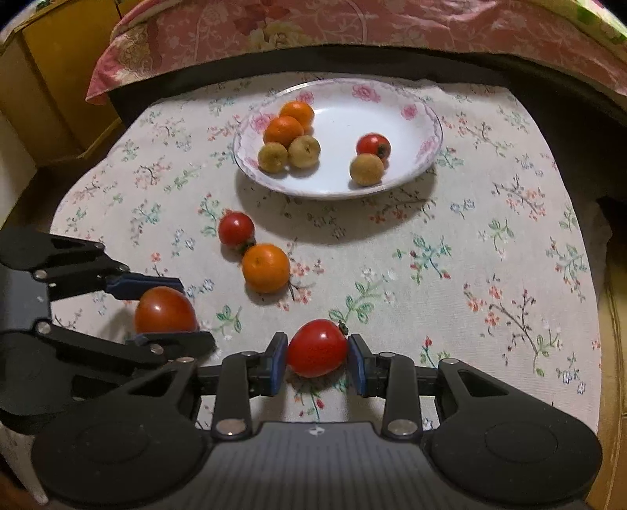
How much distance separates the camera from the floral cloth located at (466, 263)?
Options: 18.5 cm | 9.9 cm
18.5 cm

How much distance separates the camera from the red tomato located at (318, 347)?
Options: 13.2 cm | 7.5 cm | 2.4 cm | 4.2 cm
13.2 cm

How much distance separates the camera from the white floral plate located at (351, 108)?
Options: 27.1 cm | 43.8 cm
27.1 cm

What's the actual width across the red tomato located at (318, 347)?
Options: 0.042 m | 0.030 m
0.030 m

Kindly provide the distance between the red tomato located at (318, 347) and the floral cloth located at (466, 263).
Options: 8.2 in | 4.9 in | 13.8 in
4.9 in

